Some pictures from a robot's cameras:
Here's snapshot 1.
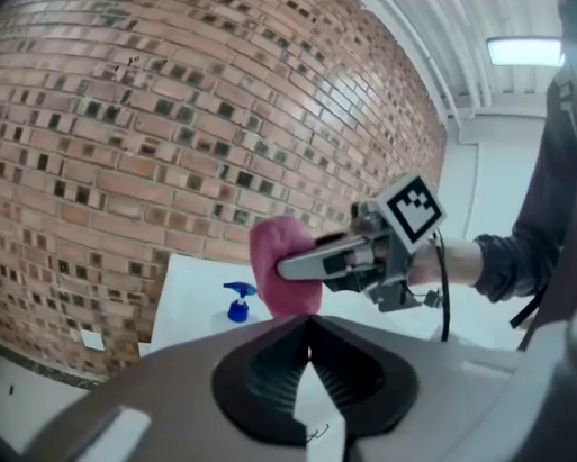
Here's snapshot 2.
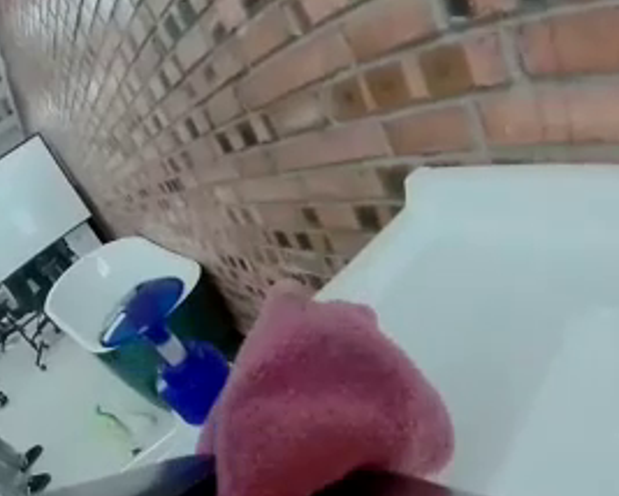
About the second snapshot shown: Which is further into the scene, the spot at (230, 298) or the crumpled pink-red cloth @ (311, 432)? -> spot at (230, 298)
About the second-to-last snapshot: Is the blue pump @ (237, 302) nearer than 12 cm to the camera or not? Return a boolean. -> false
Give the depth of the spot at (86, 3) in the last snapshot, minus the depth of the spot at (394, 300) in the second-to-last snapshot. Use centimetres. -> 54.4
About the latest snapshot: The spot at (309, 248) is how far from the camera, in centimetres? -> 73.8
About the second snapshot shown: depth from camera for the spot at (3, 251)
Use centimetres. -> 257.7
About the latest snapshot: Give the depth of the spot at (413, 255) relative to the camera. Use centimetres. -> 36.3
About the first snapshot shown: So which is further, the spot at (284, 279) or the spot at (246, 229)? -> spot at (246, 229)
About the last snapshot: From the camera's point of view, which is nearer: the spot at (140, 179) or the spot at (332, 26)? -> spot at (332, 26)
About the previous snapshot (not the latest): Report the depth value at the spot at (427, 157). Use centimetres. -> 108.8
